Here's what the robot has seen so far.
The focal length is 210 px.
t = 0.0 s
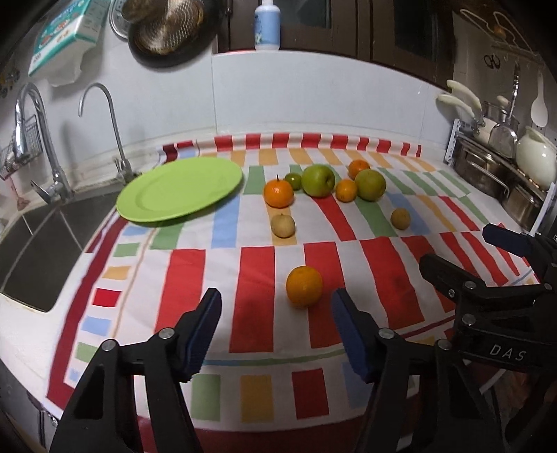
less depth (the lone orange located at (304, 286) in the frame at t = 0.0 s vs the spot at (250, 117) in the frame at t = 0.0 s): the lone orange located at (304, 286) in the frame at t = 0.0 s
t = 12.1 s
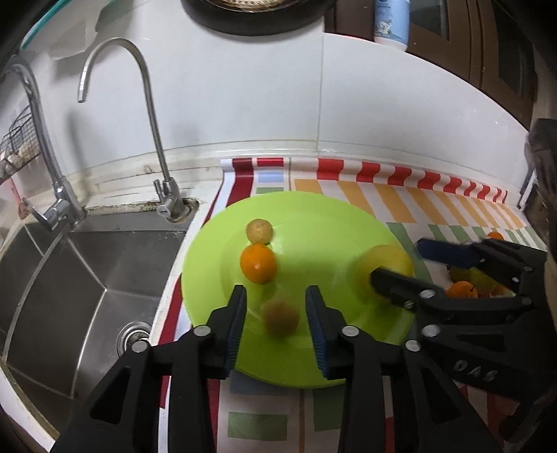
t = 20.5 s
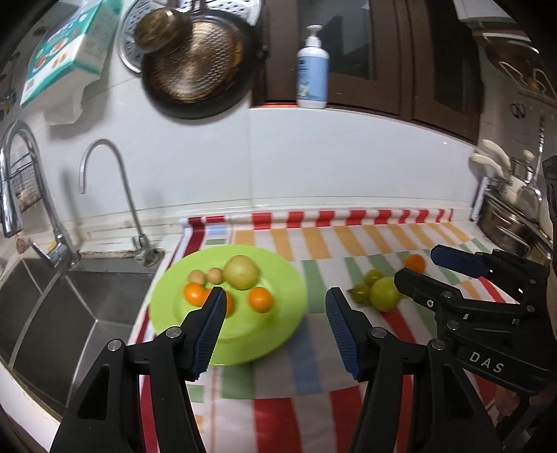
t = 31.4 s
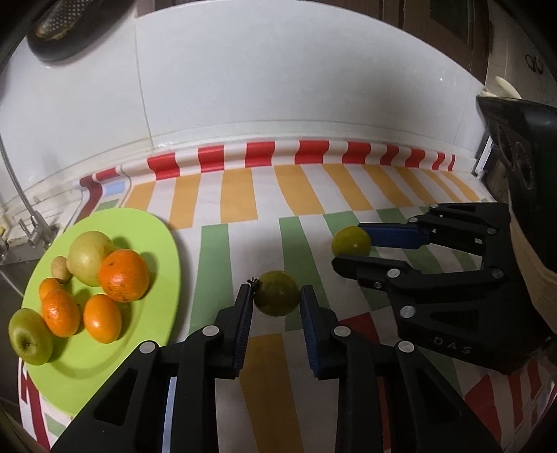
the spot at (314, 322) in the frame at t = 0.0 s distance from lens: 0.165 m
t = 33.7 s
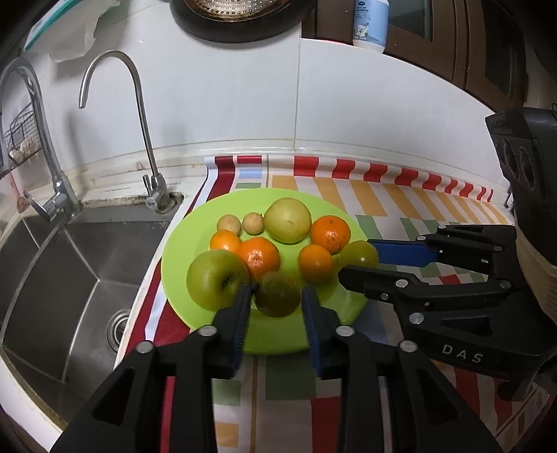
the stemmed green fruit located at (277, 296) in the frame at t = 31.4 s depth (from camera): 0.115 m
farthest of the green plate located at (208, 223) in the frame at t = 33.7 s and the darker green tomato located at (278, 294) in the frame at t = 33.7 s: the green plate
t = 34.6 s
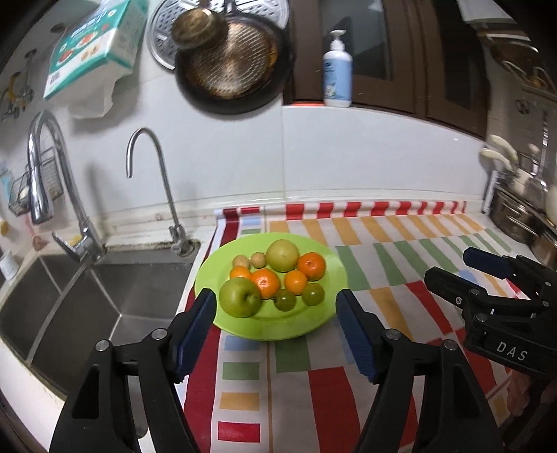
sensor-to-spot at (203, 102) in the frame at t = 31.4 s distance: 0.228 m
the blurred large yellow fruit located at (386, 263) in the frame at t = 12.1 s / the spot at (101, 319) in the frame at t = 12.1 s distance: 0.569 m
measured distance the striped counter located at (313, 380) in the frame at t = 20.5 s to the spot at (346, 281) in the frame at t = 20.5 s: 0.171 m
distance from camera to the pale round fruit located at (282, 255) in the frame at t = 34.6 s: 0.309 m
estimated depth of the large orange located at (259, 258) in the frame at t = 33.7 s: 0.182 m
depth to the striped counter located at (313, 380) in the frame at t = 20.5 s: 0.193 m
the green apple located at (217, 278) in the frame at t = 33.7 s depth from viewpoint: 0.146 m
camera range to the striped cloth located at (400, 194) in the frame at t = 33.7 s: 0.345 m
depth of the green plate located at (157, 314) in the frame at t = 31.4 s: 0.127 m
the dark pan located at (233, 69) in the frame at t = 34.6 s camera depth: 0.284 m
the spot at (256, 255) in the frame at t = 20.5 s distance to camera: 0.357 m
